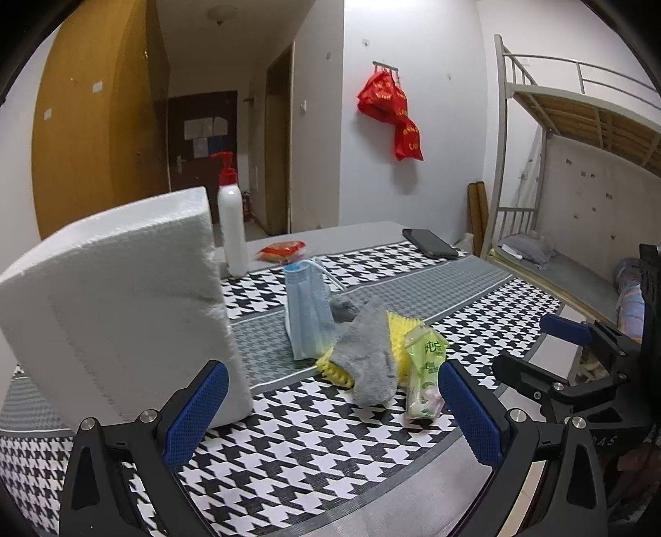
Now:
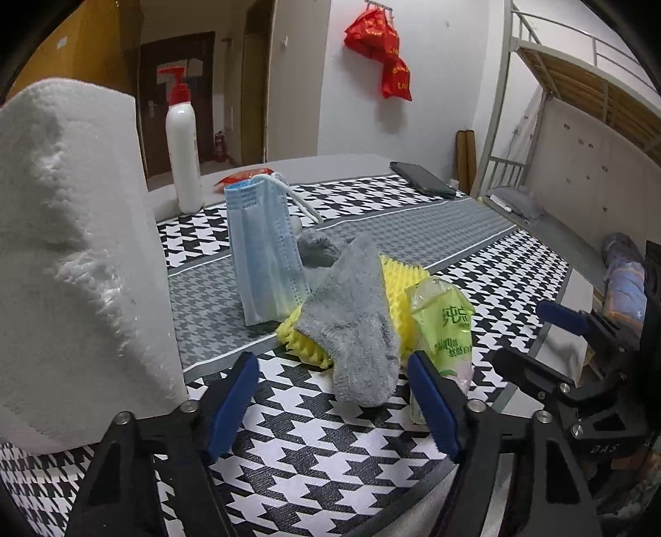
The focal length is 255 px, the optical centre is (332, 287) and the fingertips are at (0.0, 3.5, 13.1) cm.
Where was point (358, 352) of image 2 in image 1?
[370, 373]
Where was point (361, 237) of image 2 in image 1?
[374, 299]
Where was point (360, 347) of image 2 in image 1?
[372, 370]
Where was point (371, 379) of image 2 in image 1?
[377, 386]
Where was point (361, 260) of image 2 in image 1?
[374, 316]
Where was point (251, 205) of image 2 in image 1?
[302, 281]
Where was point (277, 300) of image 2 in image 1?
[316, 344]
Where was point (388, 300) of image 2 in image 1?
[392, 342]
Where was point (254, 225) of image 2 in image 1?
[304, 295]
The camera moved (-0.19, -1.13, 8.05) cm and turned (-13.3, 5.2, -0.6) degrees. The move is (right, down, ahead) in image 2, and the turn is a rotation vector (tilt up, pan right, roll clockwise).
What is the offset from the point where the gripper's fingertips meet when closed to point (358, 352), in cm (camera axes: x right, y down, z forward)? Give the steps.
Match in image 1: (370, 373)
Lens distortion: small
Corrected for the turn = (370, 373) rotated by (13.3, -5.2, 0.6) degrees = (345, 311)
Shift in y = 311 - 352 = -41 px
Pixels from centre = 311 - 287 = 24 px
Depth = (focal length * move down - pixels from centre * move ahead) / shift = (255 * (-1.13) - 24 * 8.05) / (-41) = (-288.15 - 193.2) / (-41) = -481.35 / (-41) = 11.7 cm
Right of the camera = (x - centre x) * depth / focal length = (358 - 332) * 11.7 / 255 = 1.2 cm
Down from the camera = (y - centre y) * depth / focal length = (352 - 287) * 11.7 / 255 = 3.0 cm
From the fingertips = (right, down, depth) - fingertips = (1.2, 3.0, 11.7) - (0.0, 3.5, 13.1) = (1.2, -0.5, -1.4) cm
Is that point where the fingertips would close? yes
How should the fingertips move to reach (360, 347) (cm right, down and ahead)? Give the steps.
Match in image 1: (372, 370)
Lens distortion: too large to triangulate
Estimated depth ~ 12.8 cm
Right of the camera = (x - centre x) * depth / focal length = (360 - 332) * 12.8 / 255 = 1.4 cm
Down from the camera = (y - centre y) * depth / focal length = (347 - 287) * 12.8 / 255 = 3.0 cm
From the fingertips = (right, down, depth) - fingertips = (1.4, 3.0, 12.8) - (0.0, 3.5, 13.1) = (1.4, -0.5, -0.3) cm
Is that point where the fingertips would close? yes
